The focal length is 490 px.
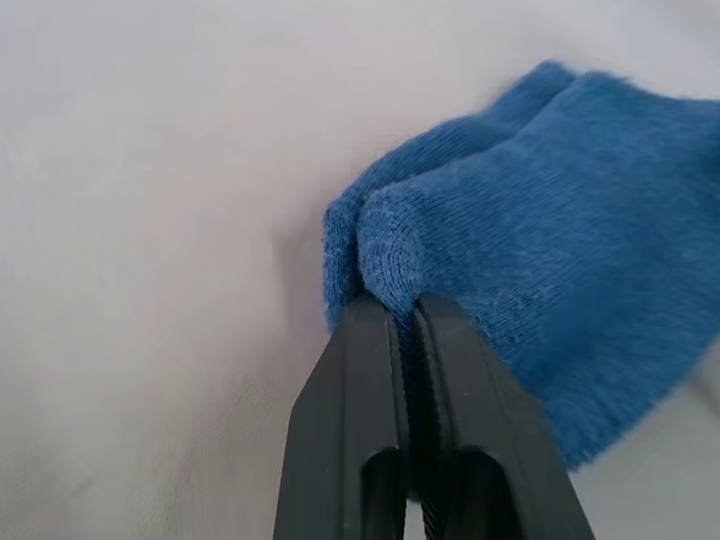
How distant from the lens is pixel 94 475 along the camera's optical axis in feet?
0.279

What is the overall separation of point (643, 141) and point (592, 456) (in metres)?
0.102

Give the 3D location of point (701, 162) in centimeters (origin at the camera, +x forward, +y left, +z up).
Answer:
(14.6, -10.3, 3.3)

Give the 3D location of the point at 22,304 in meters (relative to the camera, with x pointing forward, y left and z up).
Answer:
(0.098, 0.070, -0.007)

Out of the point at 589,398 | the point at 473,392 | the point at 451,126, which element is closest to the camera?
the point at 473,392

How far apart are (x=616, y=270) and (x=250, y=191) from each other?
0.096 m

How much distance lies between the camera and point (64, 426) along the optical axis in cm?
8.8

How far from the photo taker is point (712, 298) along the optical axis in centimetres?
12.4

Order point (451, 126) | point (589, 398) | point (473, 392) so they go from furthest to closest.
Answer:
point (451, 126), point (589, 398), point (473, 392)

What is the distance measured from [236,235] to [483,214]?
6.0 cm

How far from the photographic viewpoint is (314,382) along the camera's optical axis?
67mm

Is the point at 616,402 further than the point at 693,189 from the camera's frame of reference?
No

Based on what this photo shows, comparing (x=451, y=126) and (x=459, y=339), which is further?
(x=451, y=126)

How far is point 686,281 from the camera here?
0.127 metres

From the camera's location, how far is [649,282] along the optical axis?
0.410 feet

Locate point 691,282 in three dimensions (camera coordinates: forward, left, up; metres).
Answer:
(0.127, -0.086, -0.003)

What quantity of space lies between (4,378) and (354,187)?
82 mm

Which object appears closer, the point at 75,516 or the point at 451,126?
the point at 75,516

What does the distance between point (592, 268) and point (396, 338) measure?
69 mm

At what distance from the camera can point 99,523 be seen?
8.1 cm

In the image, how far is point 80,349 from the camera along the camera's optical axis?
0.096 m

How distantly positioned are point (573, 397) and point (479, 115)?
91 millimetres

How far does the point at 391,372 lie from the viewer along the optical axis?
0.069 m
